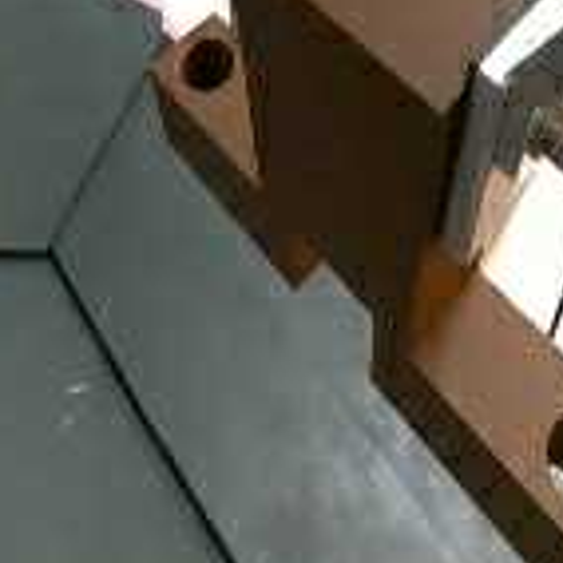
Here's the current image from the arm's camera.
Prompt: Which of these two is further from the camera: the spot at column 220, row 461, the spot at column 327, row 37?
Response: The spot at column 220, row 461

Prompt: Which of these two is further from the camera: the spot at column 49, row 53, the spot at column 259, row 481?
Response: The spot at column 49, row 53

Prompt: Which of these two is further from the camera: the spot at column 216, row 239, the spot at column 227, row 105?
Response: The spot at column 216, row 239

